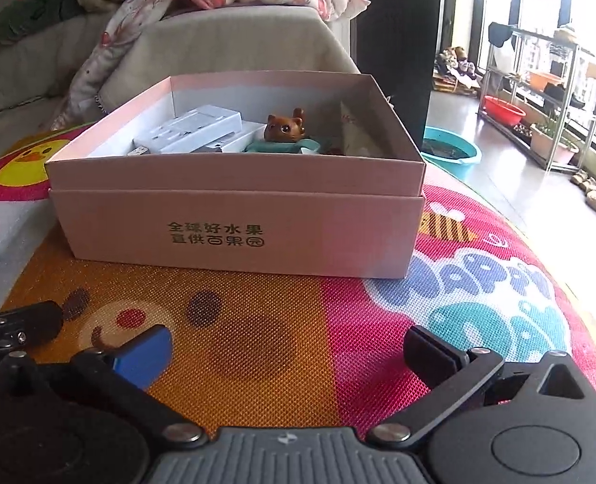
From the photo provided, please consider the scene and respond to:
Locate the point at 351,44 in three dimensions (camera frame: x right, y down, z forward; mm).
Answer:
(145, -520, 823)

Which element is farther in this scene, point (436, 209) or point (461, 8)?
point (461, 8)

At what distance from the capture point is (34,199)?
25.1 centimetres

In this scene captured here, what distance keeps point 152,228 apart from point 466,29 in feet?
12.667

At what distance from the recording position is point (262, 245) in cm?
17.2

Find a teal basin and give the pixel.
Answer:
(451, 153)

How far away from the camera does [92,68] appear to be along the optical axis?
0.433 meters

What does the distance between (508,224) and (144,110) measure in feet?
1.019

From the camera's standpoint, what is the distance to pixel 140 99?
250 mm

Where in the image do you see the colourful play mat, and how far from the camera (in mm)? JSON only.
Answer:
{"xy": [283, 328], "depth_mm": 158}

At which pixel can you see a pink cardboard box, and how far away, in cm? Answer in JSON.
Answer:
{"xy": [235, 228], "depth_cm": 16.7}

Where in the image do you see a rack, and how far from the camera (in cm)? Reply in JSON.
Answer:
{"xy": [534, 91], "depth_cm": 164.3}

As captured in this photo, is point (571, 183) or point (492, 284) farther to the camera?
point (571, 183)

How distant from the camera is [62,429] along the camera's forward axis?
47 mm

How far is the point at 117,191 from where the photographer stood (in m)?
0.157

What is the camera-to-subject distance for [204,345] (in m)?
0.150

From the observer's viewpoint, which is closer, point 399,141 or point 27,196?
point 399,141

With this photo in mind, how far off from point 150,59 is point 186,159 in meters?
0.353

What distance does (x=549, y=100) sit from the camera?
1.507 metres

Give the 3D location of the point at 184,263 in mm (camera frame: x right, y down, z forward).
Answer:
(-61, 11, 183)

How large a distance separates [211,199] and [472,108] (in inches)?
114.13
